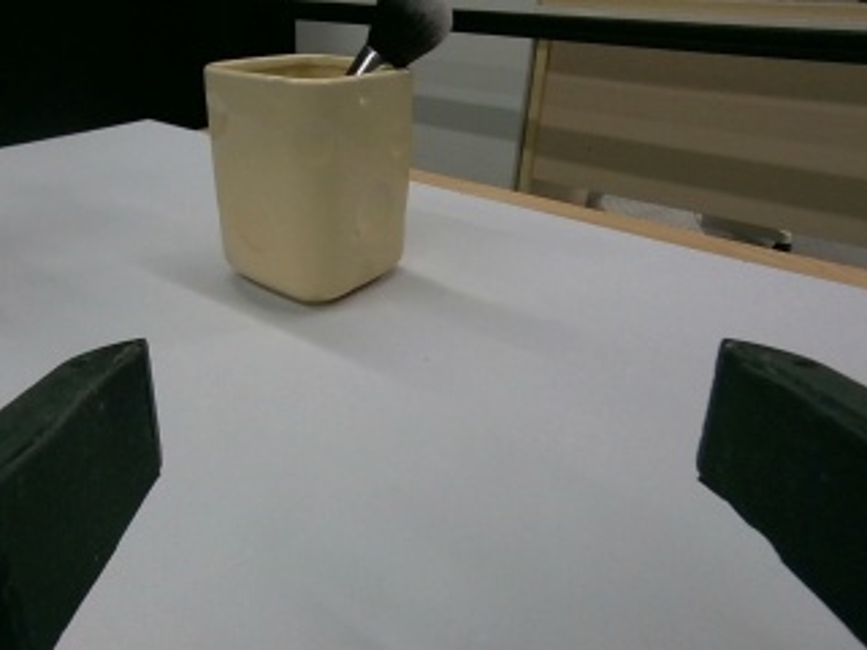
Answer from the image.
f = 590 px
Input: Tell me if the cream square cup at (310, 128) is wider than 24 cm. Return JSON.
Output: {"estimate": false}
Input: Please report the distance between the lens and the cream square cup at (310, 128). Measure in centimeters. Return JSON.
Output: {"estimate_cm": 25.1}
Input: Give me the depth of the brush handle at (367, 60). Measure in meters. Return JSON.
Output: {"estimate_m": 0.283}
